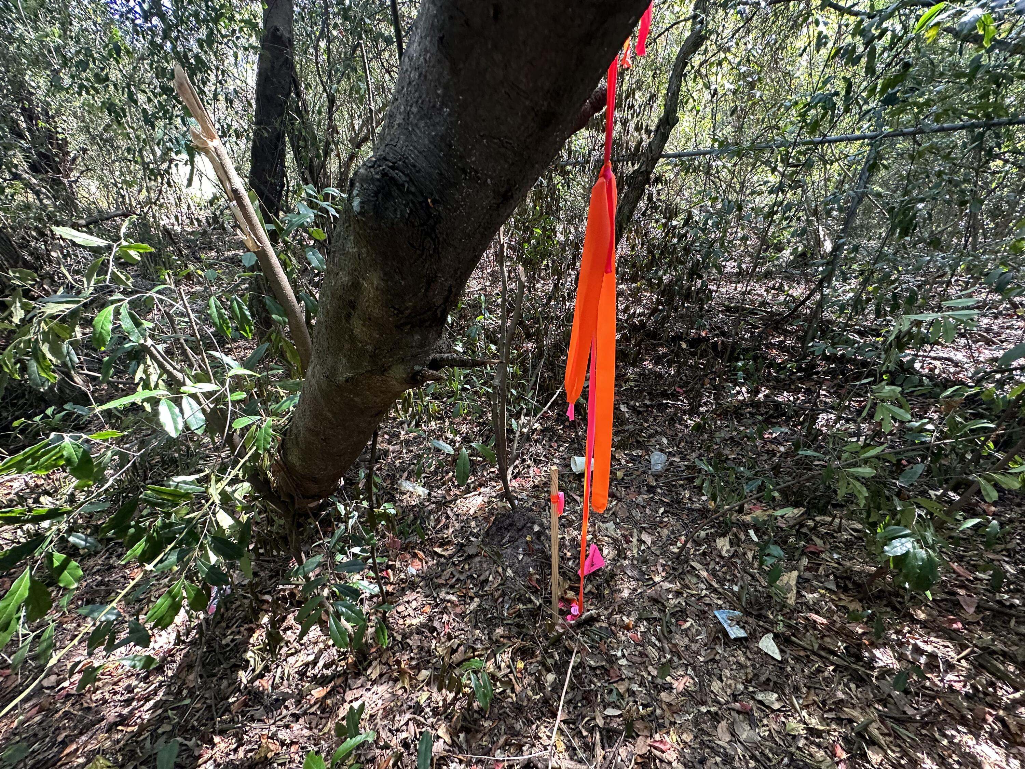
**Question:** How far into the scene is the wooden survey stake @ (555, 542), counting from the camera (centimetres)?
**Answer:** The depth is 168.8 centimetres.

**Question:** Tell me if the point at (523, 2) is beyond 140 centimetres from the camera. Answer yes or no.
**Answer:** no

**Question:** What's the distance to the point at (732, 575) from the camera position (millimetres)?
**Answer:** I'd estimate 1992 millimetres.

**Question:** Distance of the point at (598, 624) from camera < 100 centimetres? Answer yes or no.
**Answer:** no

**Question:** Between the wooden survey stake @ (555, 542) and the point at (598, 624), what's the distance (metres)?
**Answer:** About 0.392 metres.

